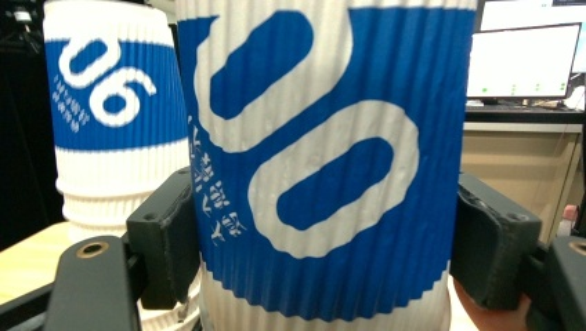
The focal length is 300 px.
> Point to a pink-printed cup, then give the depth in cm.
no pink-printed cup in this image
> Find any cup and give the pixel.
(325, 159)
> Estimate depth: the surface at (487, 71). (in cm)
about 162.7 centimetres
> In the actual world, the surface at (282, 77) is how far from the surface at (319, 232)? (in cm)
about 2.8 centimetres
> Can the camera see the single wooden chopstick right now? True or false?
false
